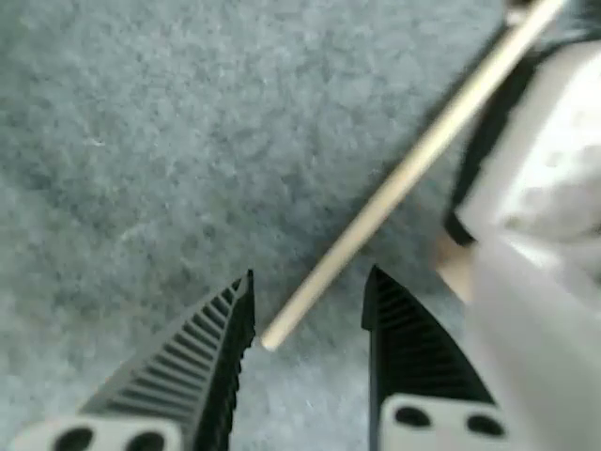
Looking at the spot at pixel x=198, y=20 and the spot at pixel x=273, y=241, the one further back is the spot at pixel x=273, y=241.
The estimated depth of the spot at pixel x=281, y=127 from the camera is 11.8 cm.
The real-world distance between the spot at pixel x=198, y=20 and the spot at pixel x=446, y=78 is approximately 6.8 cm.
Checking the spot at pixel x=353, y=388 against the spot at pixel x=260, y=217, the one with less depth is the spot at pixel x=260, y=217.
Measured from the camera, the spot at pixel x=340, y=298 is 14.4 cm away.
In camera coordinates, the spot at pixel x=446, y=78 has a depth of 12.0 cm.
